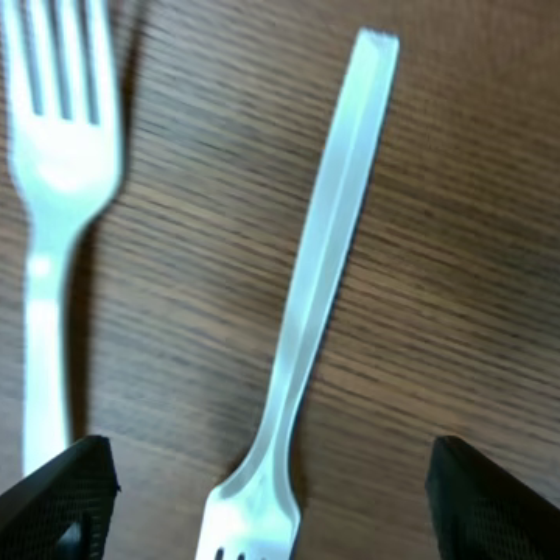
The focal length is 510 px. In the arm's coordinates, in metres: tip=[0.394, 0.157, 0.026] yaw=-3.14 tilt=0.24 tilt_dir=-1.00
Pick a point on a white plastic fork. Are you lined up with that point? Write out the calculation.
White plastic fork: at (66, 129)
Going straight down, the gripper lands at: (291, 376)
Error right in the image ≈ -0.056 m
Error up in the image ≈ 0.061 m
Image right, in the arm's axes = (cos(yaw), sin(yaw)) = (cos(-3.14), sin(-3.14)) = (-1.000, -0.002)
Image up, in the arm's axes = (-sin(yaw), cos(yaw)) = (0.002, -1.000)
Move = error right × image right + error up × image up = -0.056 × (-1.000, -0.002) + 0.061 × (0.002, -1.000) = (0.056, -0.061) m
Goal = tip + move = (0.394, 0.157) + (0.056, -0.061) = (0.450, 0.096) m
Length of the move = √(0.056² + (-0.061)²) = 0.083 m
Lined up (within 0.02 m)? 0.083 ≥ 0.02, so no
